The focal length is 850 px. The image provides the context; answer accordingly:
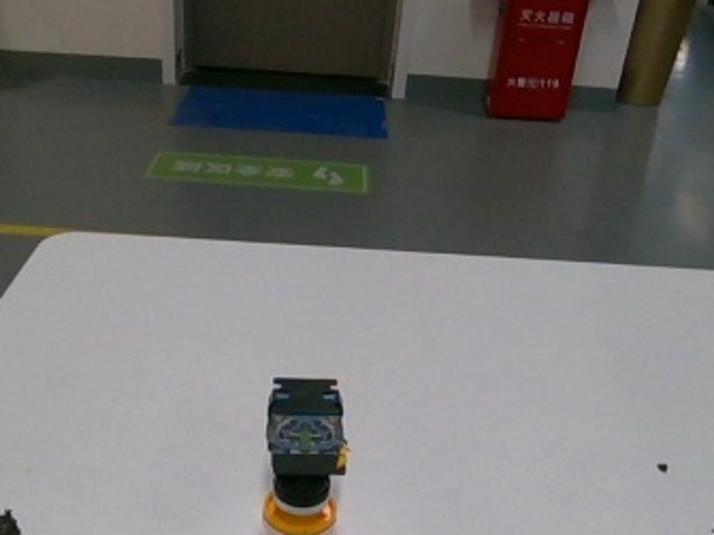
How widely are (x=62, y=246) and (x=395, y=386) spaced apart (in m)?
0.333

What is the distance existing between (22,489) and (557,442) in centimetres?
30.8

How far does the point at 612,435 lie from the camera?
1.714 feet

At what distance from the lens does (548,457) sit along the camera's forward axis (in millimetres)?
494

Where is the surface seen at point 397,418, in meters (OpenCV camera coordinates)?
(0.025, 0.092, 0.517)

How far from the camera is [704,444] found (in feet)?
1.722

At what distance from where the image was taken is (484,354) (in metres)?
0.601

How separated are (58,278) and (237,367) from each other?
0.193m

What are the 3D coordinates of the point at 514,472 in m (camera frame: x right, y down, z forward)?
(0.088, 0.115, 0.476)

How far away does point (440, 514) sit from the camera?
435 millimetres

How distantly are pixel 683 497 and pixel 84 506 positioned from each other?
32.4cm

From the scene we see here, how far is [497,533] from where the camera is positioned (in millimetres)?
425

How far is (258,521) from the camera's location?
41.8 centimetres

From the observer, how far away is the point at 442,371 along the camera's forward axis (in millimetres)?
574

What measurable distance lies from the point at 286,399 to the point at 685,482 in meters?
0.245

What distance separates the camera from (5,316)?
1.955ft

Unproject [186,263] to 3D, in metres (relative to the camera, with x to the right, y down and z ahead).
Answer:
(-0.141, -0.003, 0.699)
